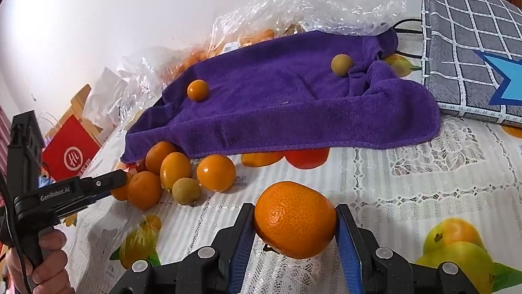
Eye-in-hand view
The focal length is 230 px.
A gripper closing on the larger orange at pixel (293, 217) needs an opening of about 4.1cm.
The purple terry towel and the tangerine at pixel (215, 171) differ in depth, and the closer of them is the tangerine.
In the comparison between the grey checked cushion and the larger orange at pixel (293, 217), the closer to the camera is the larger orange.
